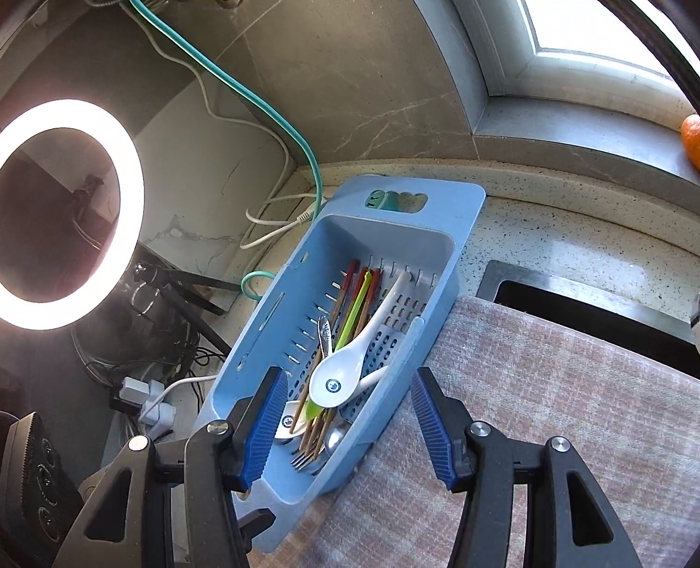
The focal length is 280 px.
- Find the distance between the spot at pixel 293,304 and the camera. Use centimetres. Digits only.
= 32.0
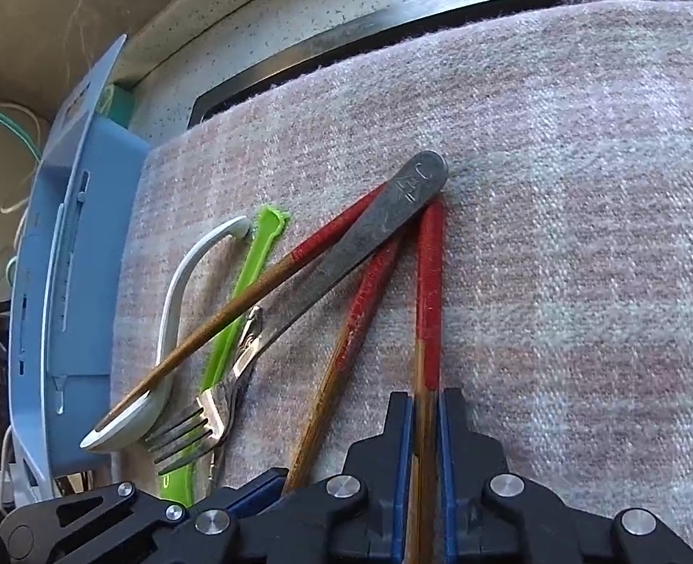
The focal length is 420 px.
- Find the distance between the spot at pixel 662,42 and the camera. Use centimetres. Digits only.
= 9.1
